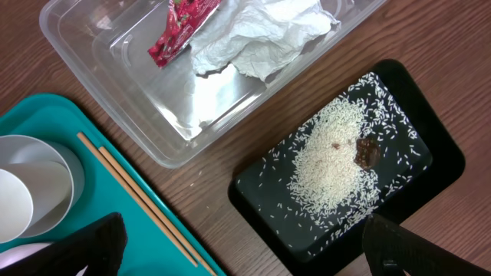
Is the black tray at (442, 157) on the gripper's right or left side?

Confirmed: right.

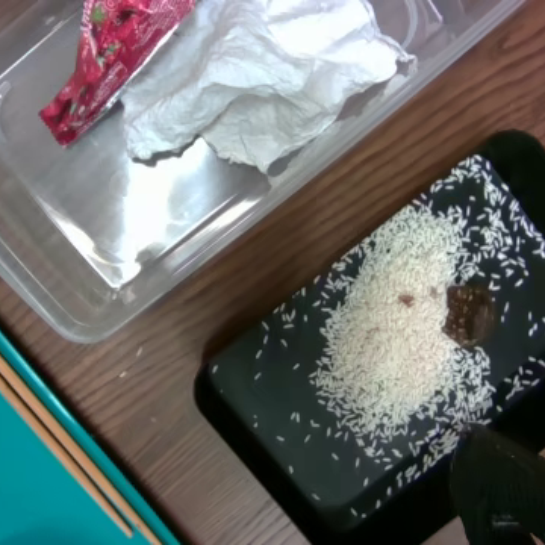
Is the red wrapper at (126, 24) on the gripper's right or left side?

Confirmed: left.

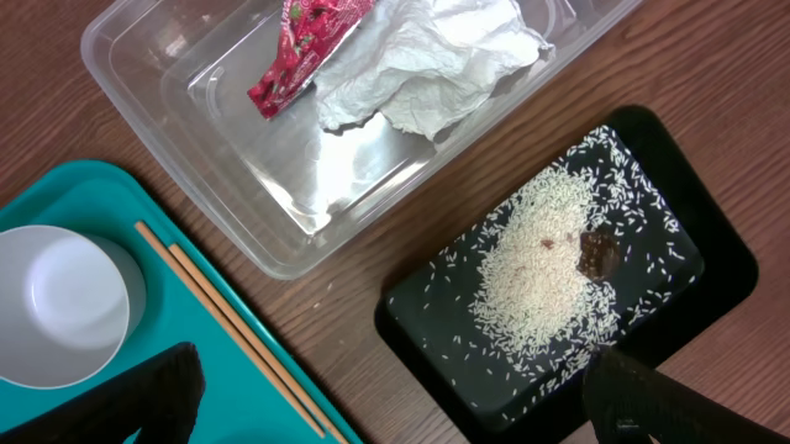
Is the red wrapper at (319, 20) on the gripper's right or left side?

Confirmed: left.

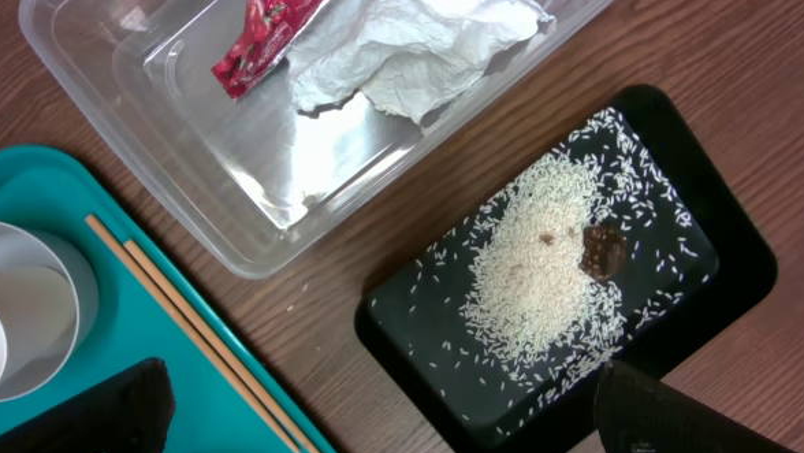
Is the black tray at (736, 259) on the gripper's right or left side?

Confirmed: right.

